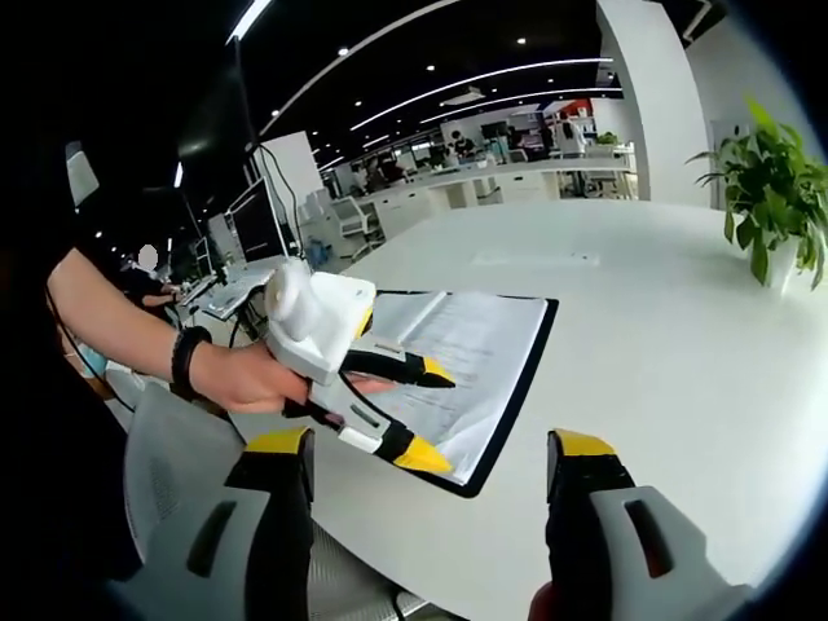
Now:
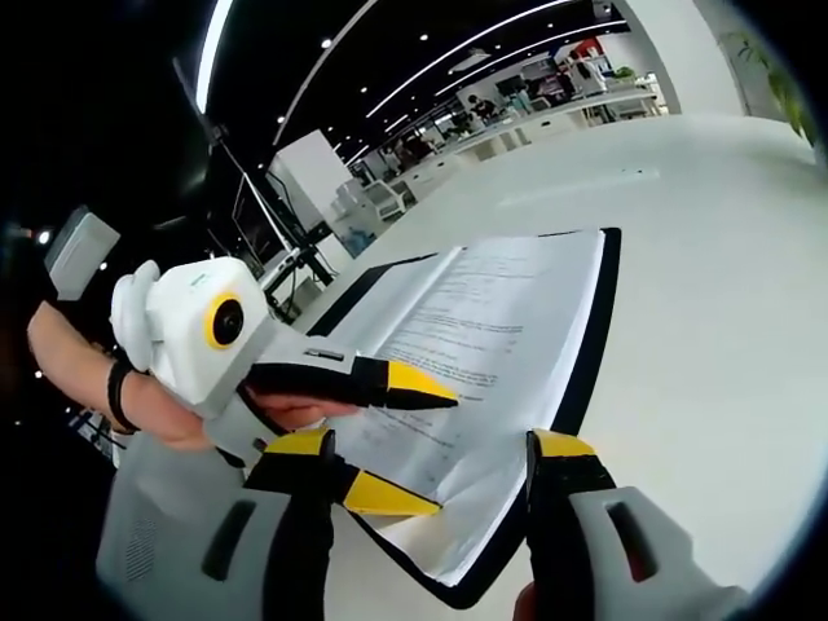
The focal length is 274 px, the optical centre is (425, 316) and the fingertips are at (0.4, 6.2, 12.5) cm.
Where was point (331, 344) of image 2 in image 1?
[390, 342]
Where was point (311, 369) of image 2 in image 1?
[383, 357]
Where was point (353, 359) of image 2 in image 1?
[404, 353]
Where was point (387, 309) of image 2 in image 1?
[389, 327]
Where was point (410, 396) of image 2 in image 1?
[435, 378]
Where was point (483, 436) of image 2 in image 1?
[471, 406]
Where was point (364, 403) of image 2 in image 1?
[404, 381]
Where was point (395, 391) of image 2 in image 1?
[428, 374]
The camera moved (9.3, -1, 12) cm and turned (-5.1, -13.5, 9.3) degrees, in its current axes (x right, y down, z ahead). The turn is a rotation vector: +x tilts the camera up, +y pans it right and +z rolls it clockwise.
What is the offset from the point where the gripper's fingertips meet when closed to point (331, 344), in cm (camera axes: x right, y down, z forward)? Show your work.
Match in image 1: (390, 342)
Lens distortion: small
Corrected for the turn = (390, 342) rotated by (5.1, 13.5, -9.3) degrees = (457, 318)
Shift in x = 457 - 331 = 126 px
Pixels from centre = 457 - 425 = 32 px
Depth = (focal length * move right - pixels from centre * move ahead) / shift = (274 * 9.3 - 32 * 12) / 126 = (2548.2 - 384) / 126 = 2164.2 / 126 = 17.2 cm
Right of the camera ≈ -6.2 cm
Down from the camera ≈ 1.9 cm
From the fingertips = (right, down, depth) - fingertips = (-6.2, 1.9, 17.2) - (0.4, 6.2, 12.5) = (-6.6, -4.3, 4.7) cm
Between the fingers? no
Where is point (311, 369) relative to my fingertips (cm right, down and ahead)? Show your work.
Match in image 1: (383, 357)
Lens distortion: small
Corrected for the turn = (383, 357) rotated by (5.1, 13.5, -9.3) degrees = (453, 333)
Shift in x = 453 - 311 = 142 px
Pixels from centre = 453 - 425 = 28 px
Depth = (focal length * move right - pixels from centre * move ahead) / shift = (274 * 9.3 - 28 * 12) / 142 = (2548.2 - 336) / 142 = 2212.2 / 142 = 15.6 cm
Right of the camera ≈ -7.0 cm
Down from the camera ≈ 3.3 cm
From the fingertips = (right, down, depth) - fingertips = (-7.0, 3.3, 15.6) - (0.4, 6.2, 12.5) = (-7.4, -2.9, 3.1) cm
Between the fingers? no
